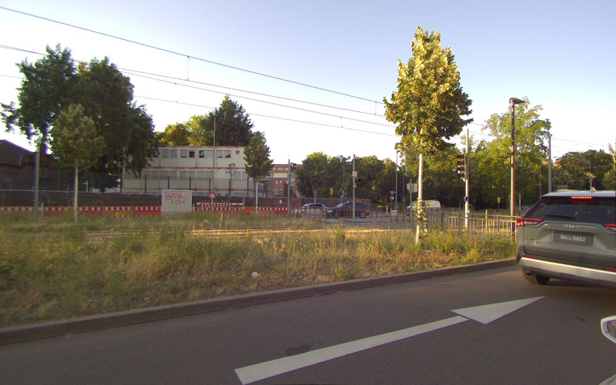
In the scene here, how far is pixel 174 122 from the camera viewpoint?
64.3m

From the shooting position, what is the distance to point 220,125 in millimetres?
51851

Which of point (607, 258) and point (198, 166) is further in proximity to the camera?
point (198, 166)

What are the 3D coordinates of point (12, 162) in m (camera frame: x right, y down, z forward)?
(-44.49, -4.65, 47.18)

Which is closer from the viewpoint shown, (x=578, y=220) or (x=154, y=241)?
(x=578, y=220)

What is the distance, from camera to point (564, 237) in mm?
4754

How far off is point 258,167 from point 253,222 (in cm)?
469

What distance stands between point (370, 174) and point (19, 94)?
43.7 m

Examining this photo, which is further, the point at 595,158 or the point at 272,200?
the point at 595,158

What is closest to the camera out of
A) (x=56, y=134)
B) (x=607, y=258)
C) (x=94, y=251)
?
(x=607, y=258)

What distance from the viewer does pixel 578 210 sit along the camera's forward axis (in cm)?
455

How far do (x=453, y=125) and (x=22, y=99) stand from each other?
146 feet

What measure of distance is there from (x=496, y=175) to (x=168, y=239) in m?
68.2

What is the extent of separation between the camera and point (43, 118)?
30.6 m

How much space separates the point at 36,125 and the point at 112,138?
612cm

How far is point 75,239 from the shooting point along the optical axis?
7747 millimetres

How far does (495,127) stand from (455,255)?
74.4 metres

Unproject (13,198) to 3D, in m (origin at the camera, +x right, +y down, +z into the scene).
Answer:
(-25.36, 0.30, 26.95)

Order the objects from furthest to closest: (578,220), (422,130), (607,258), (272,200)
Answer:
(272,200) > (422,130) > (578,220) > (607,258)

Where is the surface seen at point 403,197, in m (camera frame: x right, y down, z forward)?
(19.74, 0.48, 67.12)

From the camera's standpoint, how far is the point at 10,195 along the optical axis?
2690 cm

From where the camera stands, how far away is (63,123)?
1638 cm

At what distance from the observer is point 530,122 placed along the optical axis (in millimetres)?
66313
